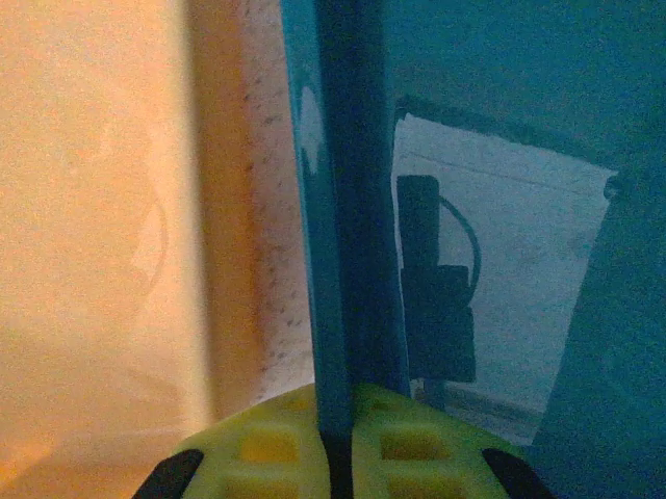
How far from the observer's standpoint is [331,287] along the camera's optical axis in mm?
70

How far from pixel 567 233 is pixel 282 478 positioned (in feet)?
0.33

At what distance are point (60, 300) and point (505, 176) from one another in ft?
0.55

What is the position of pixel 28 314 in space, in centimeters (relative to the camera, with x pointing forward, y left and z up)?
(16.1, 12.2, -2.4)

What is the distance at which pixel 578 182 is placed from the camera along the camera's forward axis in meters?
0.11

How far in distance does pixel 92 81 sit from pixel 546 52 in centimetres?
15.7

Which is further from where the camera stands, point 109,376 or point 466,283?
point 109,376

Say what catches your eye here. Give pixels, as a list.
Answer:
- teal tray (354, 208)

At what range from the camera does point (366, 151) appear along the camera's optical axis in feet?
0.38

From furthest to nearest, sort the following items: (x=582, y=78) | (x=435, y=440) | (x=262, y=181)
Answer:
1. (x=262, y=181)
2. (x=582, y=78)
3. (x=435, y=440)

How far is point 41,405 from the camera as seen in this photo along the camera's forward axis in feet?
0.54

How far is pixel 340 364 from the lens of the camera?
71mm

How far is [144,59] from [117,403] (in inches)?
5.19

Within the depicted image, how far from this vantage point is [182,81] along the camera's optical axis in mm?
149

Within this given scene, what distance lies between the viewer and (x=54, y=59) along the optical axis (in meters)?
0.16

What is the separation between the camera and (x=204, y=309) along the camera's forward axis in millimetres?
149

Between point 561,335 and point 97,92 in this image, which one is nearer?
point 561,335

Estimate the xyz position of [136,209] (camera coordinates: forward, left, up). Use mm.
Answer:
(152, 74, 17)
